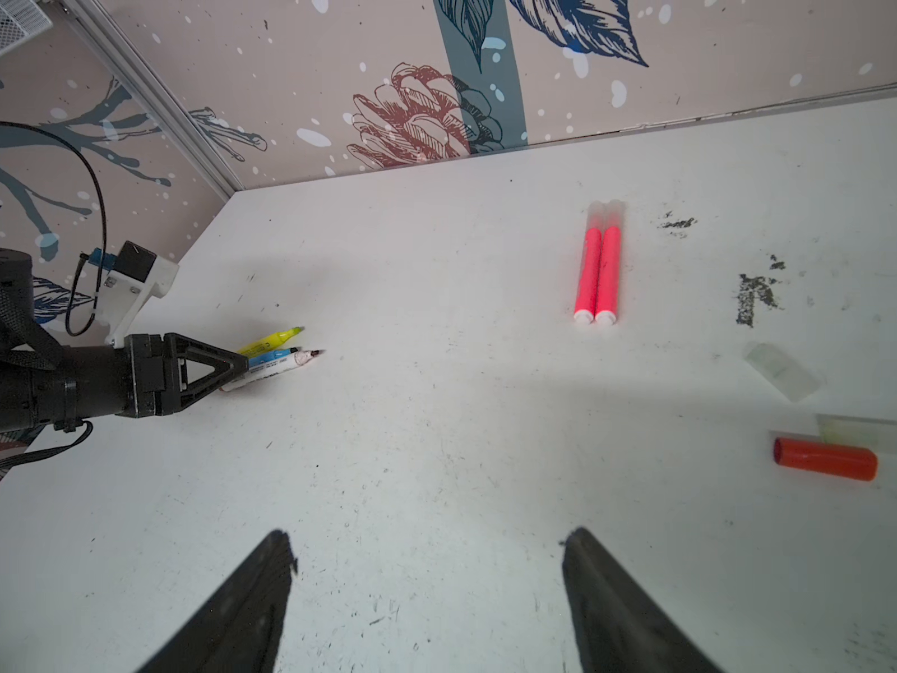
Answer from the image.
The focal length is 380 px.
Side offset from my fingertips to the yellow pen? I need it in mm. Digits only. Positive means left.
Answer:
173
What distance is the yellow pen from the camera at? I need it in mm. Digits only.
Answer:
450
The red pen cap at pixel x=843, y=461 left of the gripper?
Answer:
No.
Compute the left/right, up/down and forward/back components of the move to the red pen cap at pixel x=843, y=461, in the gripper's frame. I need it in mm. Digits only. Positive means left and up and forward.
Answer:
[-229, -65, 90]
